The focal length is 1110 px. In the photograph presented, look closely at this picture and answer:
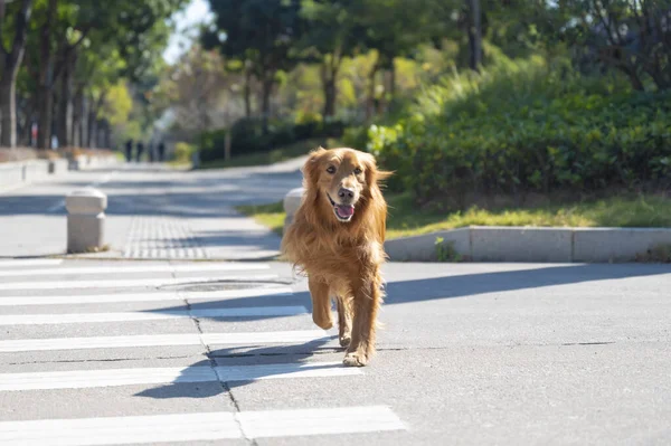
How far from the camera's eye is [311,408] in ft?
20.0

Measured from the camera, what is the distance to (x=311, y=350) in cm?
801

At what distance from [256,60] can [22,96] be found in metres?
15.5

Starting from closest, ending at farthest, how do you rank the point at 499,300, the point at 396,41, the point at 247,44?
1. the point at 499,300
2. the point at 396,41
3. the point at 247,44

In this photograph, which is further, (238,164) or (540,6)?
(238,164)

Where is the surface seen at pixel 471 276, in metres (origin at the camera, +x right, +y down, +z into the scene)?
(1.52, 0.60, 12.36)

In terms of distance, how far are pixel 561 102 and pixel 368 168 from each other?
12757 mm

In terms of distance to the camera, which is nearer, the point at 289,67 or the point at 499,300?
the point at 499,300

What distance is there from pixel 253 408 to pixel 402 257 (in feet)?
27.2

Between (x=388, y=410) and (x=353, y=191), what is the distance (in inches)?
64.8

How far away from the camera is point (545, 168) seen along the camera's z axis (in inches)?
655

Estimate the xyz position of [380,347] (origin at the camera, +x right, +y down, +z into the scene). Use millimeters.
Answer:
(328, 899, 8023)

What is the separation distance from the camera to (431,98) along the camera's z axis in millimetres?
24188

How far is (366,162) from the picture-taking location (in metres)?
7.39

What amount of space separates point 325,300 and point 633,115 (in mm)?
10980

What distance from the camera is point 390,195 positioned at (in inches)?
845

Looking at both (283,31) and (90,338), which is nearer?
(90,338)

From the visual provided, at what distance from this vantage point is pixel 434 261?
1412 centimetres

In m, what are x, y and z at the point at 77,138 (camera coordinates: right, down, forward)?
(-17.80, -5.87, 76.50)

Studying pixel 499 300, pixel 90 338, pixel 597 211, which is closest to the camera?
pixel 90 338

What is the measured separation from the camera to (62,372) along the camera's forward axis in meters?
7.14

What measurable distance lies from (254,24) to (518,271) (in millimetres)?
52738

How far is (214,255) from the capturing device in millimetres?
14648
